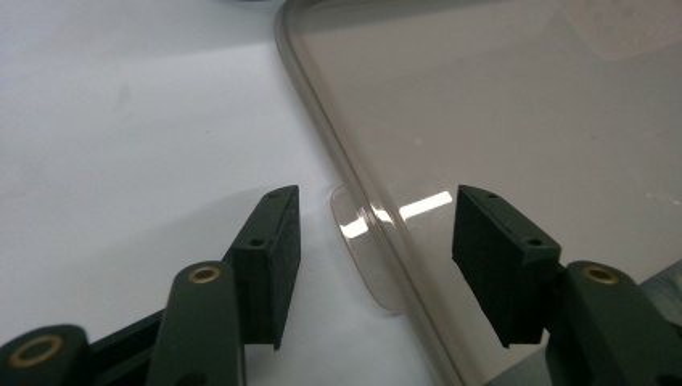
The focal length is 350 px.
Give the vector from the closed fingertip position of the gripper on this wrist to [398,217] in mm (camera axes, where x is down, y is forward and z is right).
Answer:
(2, 7, 9)

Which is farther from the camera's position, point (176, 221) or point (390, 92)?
point (390, 92)

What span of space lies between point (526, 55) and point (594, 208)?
0.281 feet

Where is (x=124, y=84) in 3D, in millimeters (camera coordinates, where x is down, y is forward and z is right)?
(-39, 124, -77)

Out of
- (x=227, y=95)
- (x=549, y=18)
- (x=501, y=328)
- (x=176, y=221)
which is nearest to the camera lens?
(x=501, y=328)

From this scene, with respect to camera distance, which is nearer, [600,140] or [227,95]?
[227,95]

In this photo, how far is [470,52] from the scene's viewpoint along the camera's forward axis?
0.169 m

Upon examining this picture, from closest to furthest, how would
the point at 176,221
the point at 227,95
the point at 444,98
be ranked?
the point at 176,221, the point at 227,95, the point at 444,98

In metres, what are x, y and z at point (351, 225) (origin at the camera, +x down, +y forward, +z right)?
(0.011, 0.115, 0.004)

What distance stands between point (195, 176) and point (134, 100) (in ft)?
0.124

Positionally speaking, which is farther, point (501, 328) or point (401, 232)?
point (401, 232)

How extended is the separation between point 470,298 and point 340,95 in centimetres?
8.8

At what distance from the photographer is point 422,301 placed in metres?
0.108

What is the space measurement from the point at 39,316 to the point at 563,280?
0.121 meters

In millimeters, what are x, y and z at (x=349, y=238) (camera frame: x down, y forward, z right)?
(15, 113, 3)

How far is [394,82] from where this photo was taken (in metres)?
0.149

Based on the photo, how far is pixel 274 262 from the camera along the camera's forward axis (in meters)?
0.067

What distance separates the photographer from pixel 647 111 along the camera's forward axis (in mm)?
175

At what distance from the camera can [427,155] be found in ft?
0.443

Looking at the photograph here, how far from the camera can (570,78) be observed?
17.5 cm

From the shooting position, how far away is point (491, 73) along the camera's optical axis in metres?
0.165

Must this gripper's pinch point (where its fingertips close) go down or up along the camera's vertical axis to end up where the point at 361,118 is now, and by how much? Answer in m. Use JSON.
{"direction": "up", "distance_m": 0.036}

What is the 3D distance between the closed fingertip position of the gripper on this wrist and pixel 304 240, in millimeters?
24

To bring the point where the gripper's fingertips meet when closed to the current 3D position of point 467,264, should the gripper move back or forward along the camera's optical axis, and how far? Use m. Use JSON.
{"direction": "back", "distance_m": 0.027}

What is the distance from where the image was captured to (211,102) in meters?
0.127

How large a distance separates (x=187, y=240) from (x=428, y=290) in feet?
0.249

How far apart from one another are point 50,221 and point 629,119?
0.786ft
